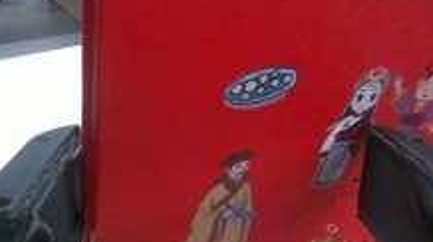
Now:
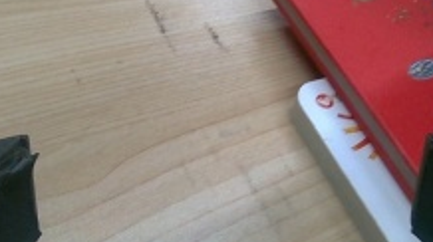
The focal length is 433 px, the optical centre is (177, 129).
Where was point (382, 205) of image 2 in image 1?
out of view
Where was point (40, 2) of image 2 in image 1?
out of view
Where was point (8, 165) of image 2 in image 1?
on the gripper
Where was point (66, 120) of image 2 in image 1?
out of view
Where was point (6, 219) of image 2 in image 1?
on the gripper
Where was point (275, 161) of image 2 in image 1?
out of view
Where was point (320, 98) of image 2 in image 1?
out of view
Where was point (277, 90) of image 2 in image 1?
out of view
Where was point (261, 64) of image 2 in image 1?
out of view
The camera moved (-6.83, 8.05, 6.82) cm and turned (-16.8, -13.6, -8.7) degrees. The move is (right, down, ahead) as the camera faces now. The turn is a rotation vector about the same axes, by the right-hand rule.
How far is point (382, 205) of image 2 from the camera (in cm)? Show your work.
Same point in image 1: out of view, so can't triangulate
Estimated depth ≈ 13.8 cm
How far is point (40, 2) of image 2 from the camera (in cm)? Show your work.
Same point in image 1: out of view, so can't triangulate
Estimated depth ≈ 19.1 cm
